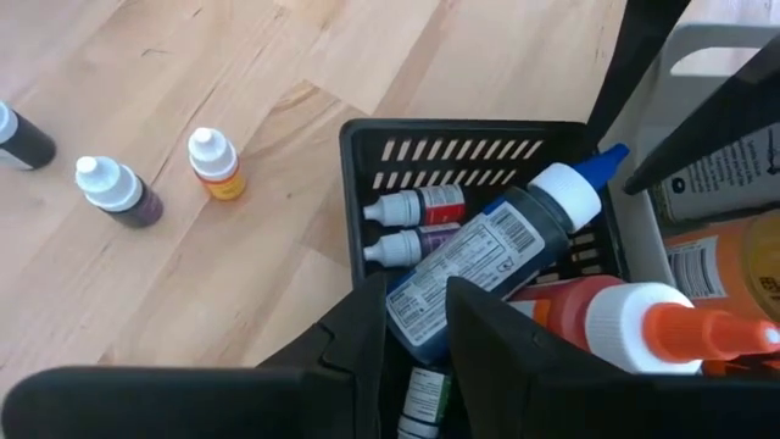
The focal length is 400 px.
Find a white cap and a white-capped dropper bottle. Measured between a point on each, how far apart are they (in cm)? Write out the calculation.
White cap: pixel (558, 181), depth ≈ 15.1 cm
White-capped dropper bottle: pixel (210, 146), depth ≈ 14.7 cm
Offset in the image plane ≈ 13.3 cm
Depth offset = 15.1 − 14.7 = 0.4 cm
Total distance = √(offset in the image plane² + depth offset²) = √(13.3² + 0.4²) = 13.3 cm
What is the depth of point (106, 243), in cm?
17.0
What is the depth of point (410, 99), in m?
0.221
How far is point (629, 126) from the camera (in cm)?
17.3
